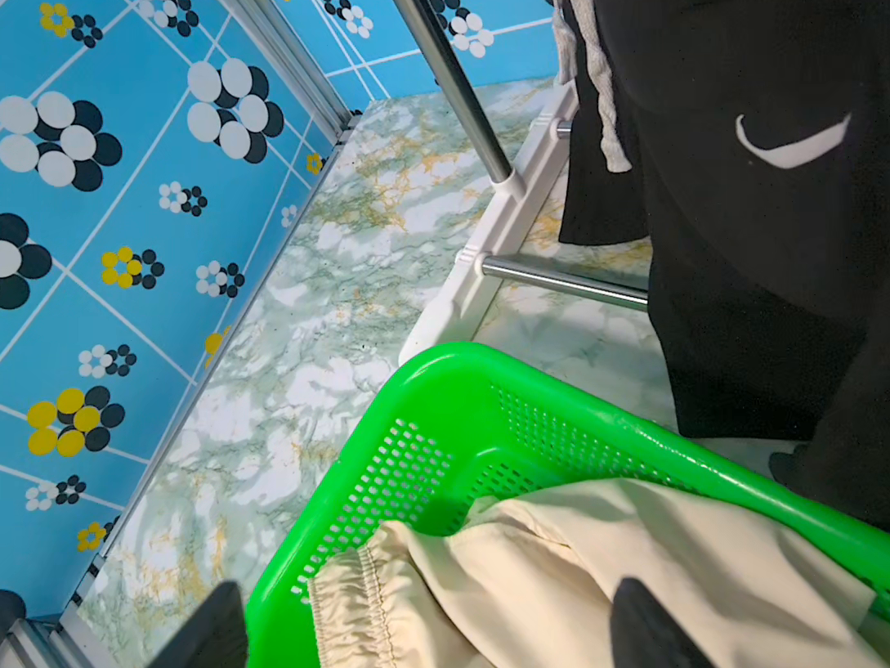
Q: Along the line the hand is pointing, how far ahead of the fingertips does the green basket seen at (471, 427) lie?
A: 27.4cm.
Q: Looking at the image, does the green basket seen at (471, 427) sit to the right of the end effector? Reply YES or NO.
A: YES.
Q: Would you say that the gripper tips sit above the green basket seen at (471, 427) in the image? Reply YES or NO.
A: NO.
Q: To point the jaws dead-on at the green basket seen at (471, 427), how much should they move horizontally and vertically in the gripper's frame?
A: Right 4.3cm, down 18.1cm.
